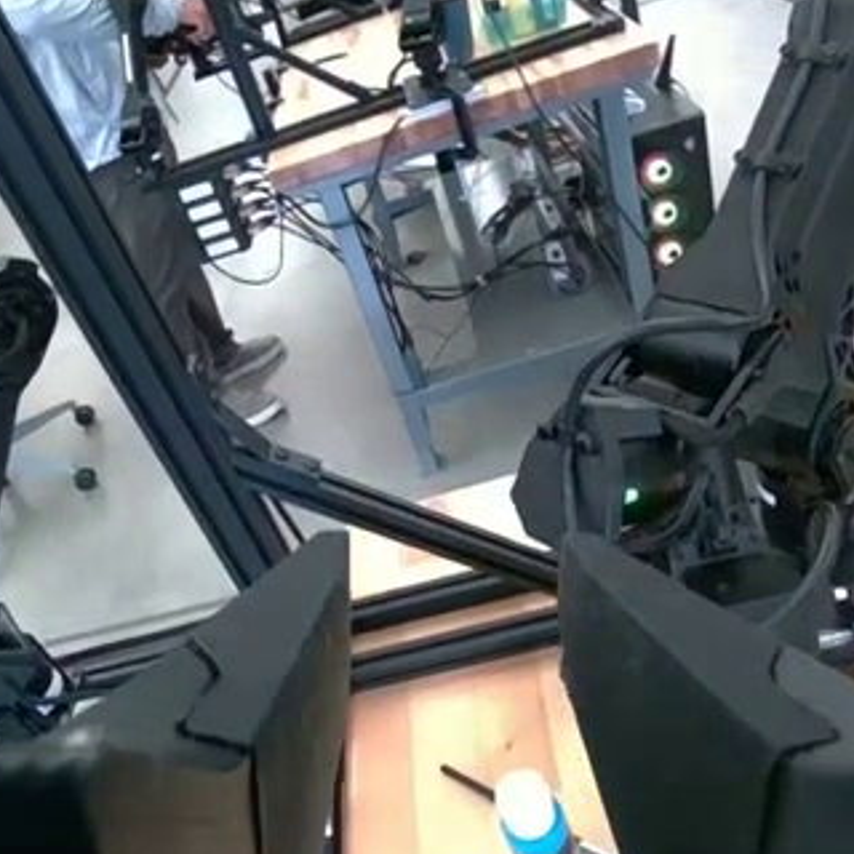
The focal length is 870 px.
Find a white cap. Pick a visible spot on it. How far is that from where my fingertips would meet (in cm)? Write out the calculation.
Where the fingertips would meet: at (467, 569), depth ≈ 10.9 cm
White cap: at (527, 812), depth ≈ 43.7 cm
Forward = object depth - fingertip depth = 43.7 - 10.9 = 32.8 cm
Right of the fingertips ≈ 6.2 cm
Down from the fingertips ≈ 17.9 cm
Total distance = sqrt(forward^2 + right^2 + down^2) = sqrt(32.8^2 + 6.2^2 + 17.9^2) = 37.9 cm
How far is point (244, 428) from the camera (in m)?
0.527
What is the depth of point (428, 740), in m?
0.596
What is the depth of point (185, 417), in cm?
50.3
